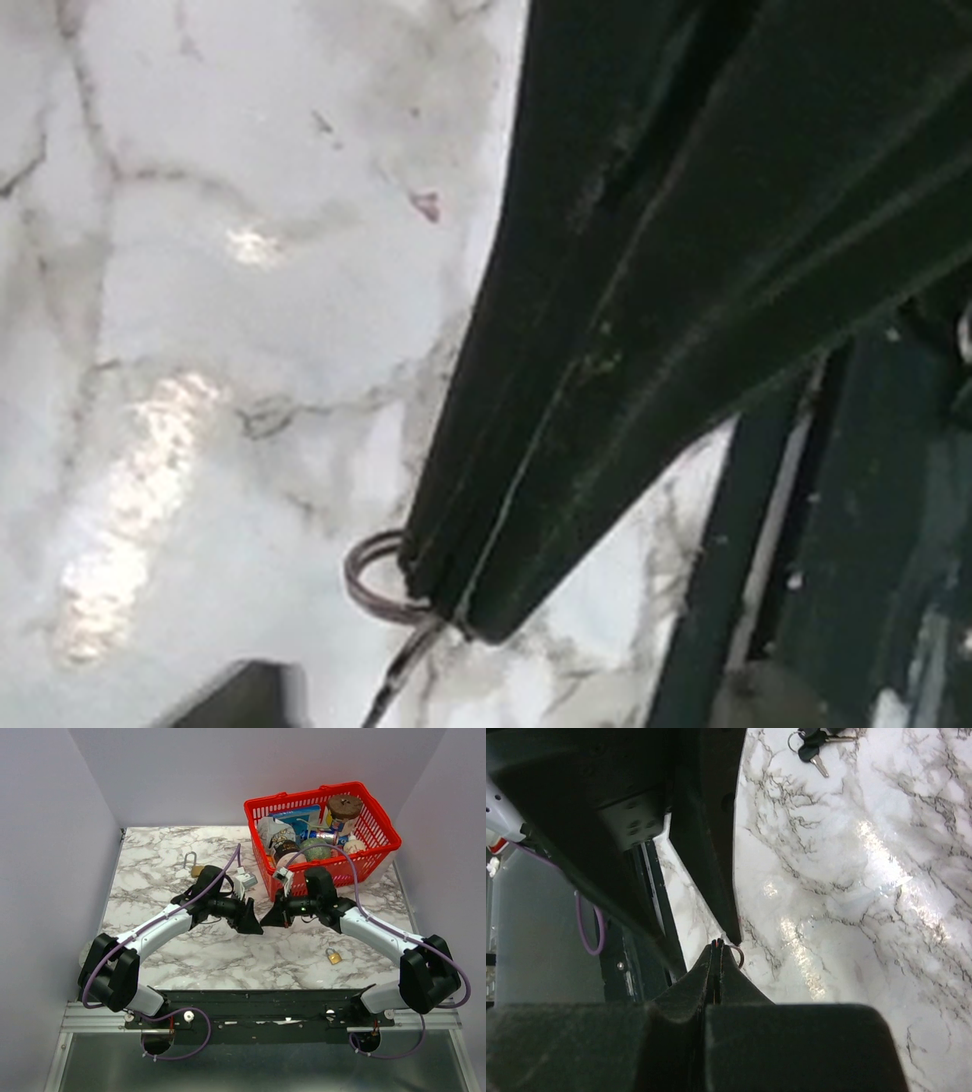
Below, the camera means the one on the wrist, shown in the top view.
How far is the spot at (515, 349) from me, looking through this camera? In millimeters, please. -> approximately 117 millimeters
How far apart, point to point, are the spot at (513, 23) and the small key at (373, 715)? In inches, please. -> approximately 7.0 inches
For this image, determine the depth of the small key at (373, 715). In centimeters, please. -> approximately 30.1 centimeters
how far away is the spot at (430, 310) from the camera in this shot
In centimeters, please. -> approximately 33.3 centimeters
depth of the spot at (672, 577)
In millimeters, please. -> approximately 361 millimeters
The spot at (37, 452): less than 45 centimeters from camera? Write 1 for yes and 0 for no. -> 1
